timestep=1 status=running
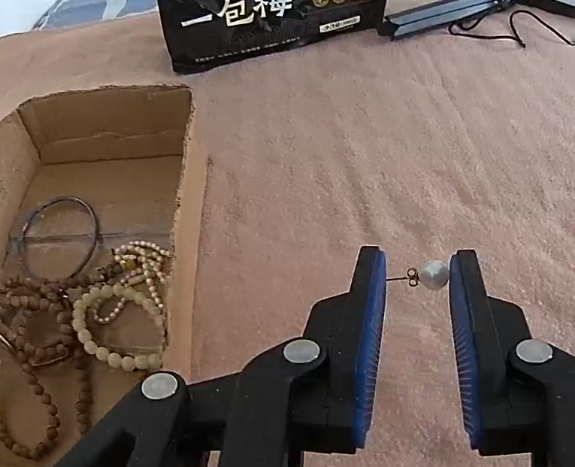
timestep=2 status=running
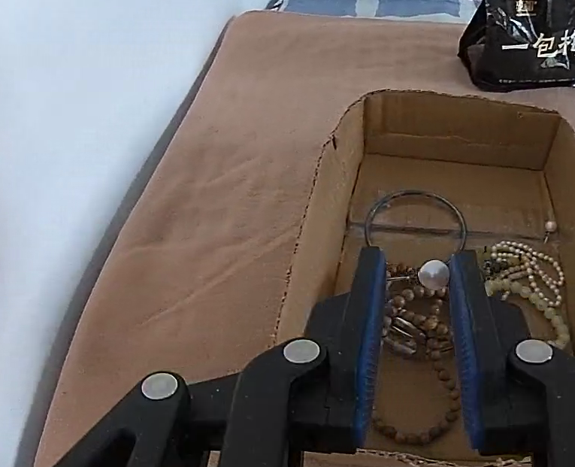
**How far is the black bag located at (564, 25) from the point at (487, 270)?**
Roughly 29.5 centimetres.

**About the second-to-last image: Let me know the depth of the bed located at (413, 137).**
Roughly 34.2 centimetres.

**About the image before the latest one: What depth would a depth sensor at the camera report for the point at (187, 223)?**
Roughly 26.3 centimetres.

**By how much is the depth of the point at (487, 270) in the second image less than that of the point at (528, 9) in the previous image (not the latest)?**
19.7 centimetres.

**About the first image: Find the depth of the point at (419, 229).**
Roughly 28.7 centimetres.

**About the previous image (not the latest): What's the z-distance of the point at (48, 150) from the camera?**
Roughly 35.0 centimetres.

